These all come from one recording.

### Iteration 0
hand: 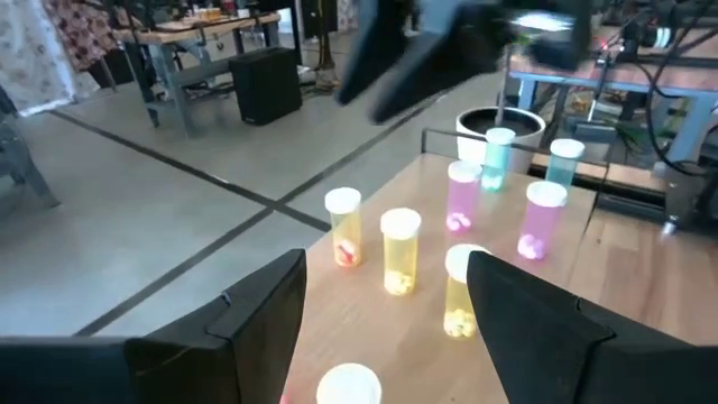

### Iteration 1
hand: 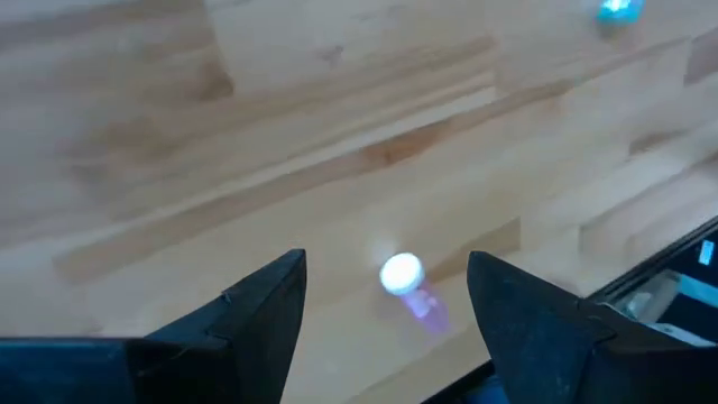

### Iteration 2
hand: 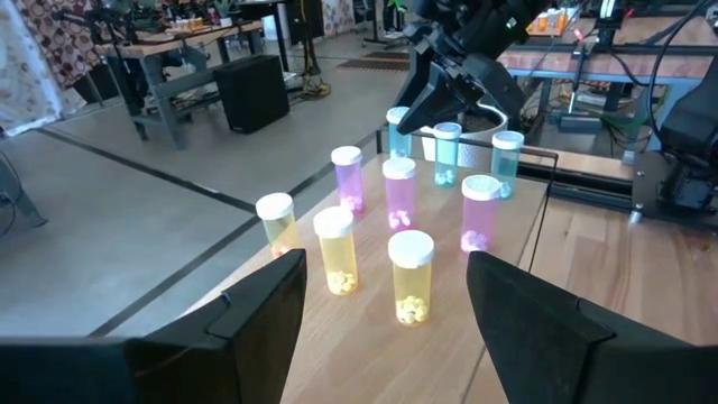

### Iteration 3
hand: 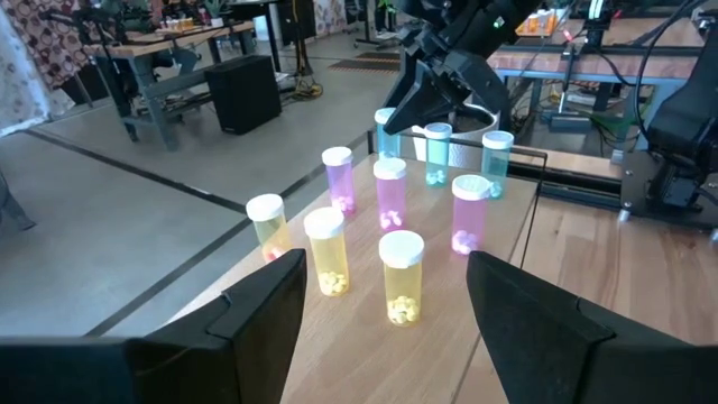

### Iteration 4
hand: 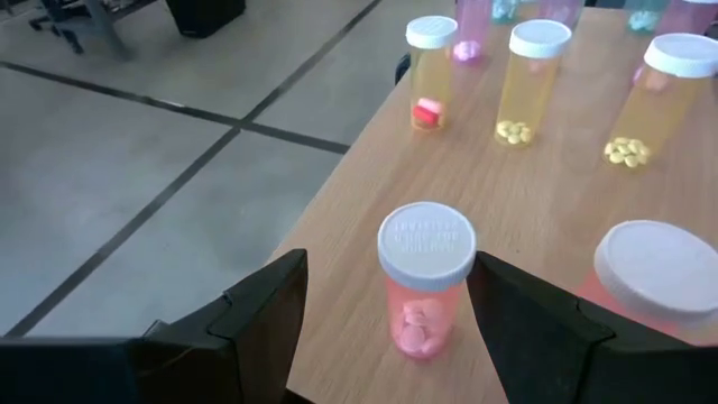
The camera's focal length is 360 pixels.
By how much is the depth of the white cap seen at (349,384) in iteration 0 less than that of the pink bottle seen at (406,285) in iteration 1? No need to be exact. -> 4 inches
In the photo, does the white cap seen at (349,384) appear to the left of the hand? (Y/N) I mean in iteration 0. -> Y
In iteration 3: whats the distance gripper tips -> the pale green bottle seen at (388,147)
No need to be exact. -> roughly 12 inches
